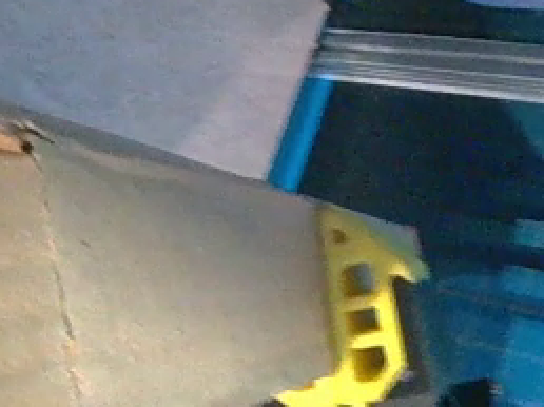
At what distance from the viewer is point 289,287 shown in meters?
0.203

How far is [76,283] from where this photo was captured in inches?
4.71

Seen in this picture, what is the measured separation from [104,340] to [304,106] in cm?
70.4

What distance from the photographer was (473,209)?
2.393 ft

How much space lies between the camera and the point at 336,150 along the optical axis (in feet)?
2.671

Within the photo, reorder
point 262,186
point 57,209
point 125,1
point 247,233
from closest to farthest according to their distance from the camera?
point 57,209 < point 247,233 < point 262,186 < point 125,1

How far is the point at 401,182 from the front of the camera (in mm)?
770

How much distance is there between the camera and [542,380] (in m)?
0.648

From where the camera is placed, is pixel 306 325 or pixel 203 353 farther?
pixel 306 325

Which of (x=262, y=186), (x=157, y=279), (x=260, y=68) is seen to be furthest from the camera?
(x=260, y=68)

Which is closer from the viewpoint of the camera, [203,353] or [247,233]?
[203,353]

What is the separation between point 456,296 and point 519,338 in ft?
0.212

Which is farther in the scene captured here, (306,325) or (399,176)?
(399,176)

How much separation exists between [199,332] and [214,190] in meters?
0.035

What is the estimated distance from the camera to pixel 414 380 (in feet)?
0.700

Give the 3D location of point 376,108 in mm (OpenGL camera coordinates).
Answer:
(103, 93, -813)

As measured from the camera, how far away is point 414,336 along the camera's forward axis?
0.714 feet

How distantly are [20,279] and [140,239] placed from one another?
0.030 m

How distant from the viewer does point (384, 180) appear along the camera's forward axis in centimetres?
77.8

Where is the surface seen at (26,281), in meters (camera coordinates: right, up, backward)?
(-0.034, -0.011, -0.113)

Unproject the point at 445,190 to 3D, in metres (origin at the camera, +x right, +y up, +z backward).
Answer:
(0.158, 0.011, -0.748)

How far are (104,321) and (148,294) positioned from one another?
0.61 inches

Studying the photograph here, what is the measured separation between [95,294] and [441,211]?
64.4cm
